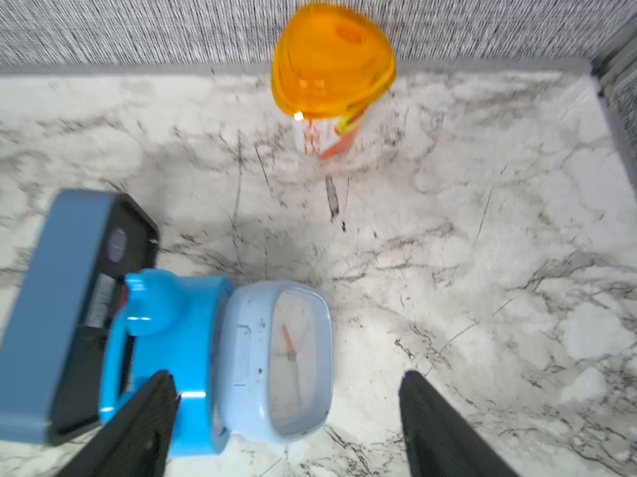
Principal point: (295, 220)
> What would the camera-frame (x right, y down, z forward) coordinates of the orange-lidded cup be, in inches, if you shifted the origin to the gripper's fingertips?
1.2, -6.1, 5.7
